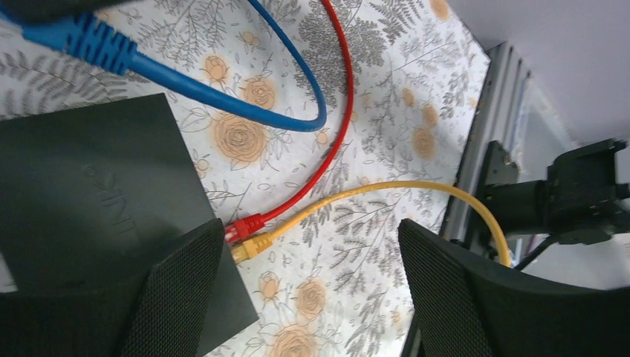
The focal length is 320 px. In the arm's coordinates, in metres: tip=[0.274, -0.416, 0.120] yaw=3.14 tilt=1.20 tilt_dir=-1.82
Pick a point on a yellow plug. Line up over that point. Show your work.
Yellow plug: pixel (252, 247)
Spot straight below the gripper: (245, 236)
Error right in the image ≈ 0.006 m
Error up in the image ≈ -0.007 m
Image right, in the arm's axes = (cos(yaw), sin(yaw)) = (cos(3.14), sin(3.14)) = (-1.000, 0.002)
Image up, in the arm's axes = (-sin(yaw), cos(yaw)) = (-0.002, -1.000)
Move = error right × image right + error up × image up = 0.006 × (-1.000, 0.002) + (-0.007) × (-0.002, -1.000) = (-0.006, 0.007) m
New position = tip + move = (0.274, -0.416) + (-0.006, 0.007) = (0.268, -0.409) m
Distance to move = √((-0.006)² + 0.007²) = 0.009 m
Lined up to begin with (within 0.02 m)? 0.009 < 0.02, so yes
